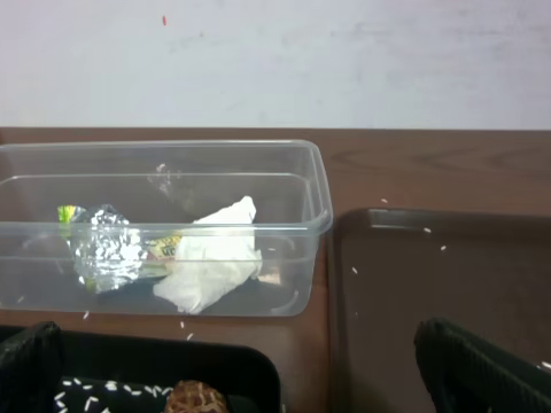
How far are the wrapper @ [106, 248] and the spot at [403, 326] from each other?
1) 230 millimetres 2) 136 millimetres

1

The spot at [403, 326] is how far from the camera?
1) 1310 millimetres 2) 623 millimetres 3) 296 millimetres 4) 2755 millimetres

3

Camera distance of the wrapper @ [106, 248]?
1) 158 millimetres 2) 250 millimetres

2

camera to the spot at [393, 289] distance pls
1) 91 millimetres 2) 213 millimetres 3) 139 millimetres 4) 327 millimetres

4

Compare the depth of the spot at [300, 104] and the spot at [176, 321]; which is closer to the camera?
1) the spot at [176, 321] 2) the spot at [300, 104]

1

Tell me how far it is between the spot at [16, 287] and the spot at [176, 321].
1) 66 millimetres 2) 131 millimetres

2

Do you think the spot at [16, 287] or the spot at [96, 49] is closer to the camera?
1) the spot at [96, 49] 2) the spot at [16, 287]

2

